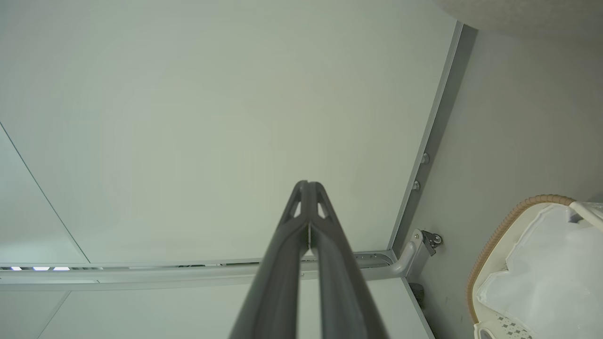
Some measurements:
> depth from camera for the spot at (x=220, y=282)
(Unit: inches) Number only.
29.8
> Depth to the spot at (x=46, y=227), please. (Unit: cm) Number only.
68.5
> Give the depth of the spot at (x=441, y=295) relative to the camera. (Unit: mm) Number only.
724
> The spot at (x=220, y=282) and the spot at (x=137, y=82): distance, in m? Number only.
0.633
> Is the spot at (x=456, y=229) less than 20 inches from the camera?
No.
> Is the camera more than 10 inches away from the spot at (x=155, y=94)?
Yes.
